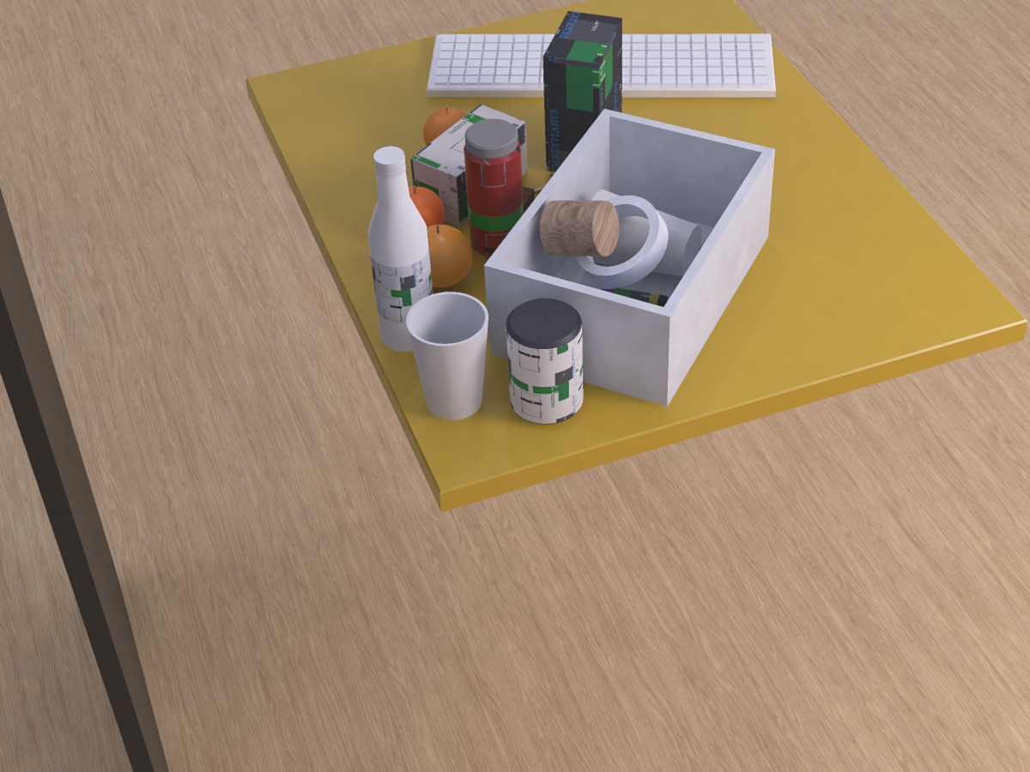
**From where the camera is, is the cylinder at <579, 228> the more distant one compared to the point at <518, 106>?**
nope

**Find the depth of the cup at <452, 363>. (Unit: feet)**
Around 5.4 feet.

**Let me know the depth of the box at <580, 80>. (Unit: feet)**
About 6.3 feet.

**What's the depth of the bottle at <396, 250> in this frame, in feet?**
5.6 feet from the camera.

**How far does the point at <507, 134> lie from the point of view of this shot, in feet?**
Approximately 6.0 feet.

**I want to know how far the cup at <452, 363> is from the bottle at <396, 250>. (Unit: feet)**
Roughly 0.4 feet in a straight line.

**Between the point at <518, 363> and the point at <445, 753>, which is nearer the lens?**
The point at <518, 363> sits closer.

